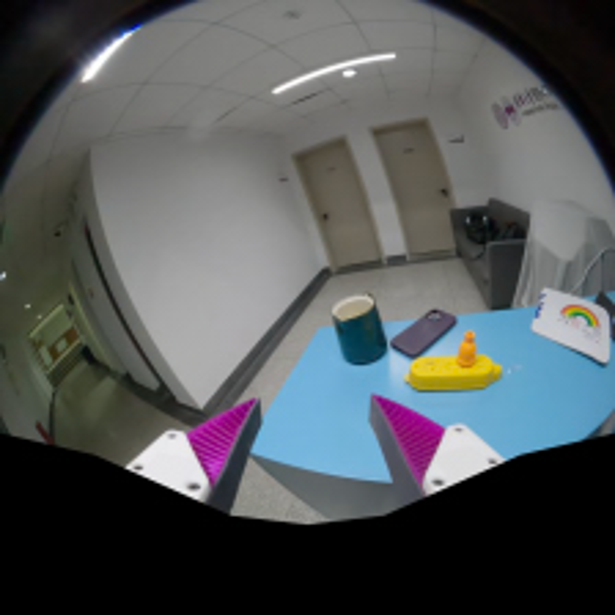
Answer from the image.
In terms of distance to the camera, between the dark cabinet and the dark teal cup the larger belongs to the dark cabinet.
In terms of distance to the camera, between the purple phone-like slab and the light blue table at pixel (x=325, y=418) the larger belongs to the purple phone-like slab.
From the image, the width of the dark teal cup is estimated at 8 cm.
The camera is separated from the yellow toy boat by 34 cm.
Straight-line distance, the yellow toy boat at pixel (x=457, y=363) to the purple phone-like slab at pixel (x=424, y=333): 14 cm.
